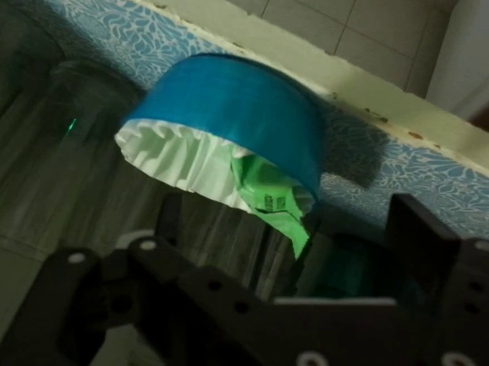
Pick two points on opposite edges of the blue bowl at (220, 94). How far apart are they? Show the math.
Physical span: about 9.1 cm
Edges: (159, 80), (323, 146)
Apparent span = sqrt((323 - 159)^2 + (146 - 80)^2) = 177 px
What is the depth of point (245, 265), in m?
0.354
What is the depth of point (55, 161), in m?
0.296
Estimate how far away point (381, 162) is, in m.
0.246
